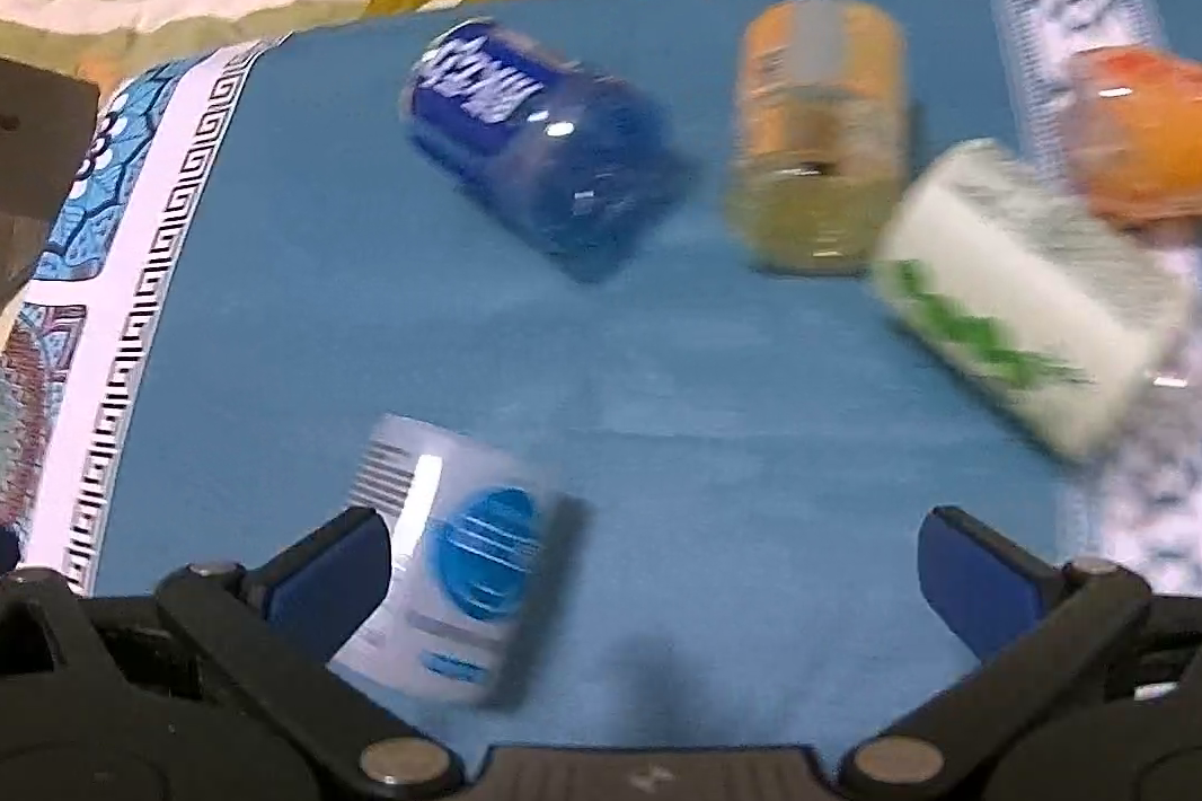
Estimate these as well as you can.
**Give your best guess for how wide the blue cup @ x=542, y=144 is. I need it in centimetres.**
6.4 cm

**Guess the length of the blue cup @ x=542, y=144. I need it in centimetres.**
11.1 cm

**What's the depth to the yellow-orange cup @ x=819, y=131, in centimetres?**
24.8 cm

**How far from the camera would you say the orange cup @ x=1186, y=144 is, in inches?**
8.8 in

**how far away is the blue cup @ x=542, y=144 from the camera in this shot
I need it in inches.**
10.6 in

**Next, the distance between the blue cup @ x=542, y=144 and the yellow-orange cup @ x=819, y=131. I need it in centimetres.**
8.9 cm

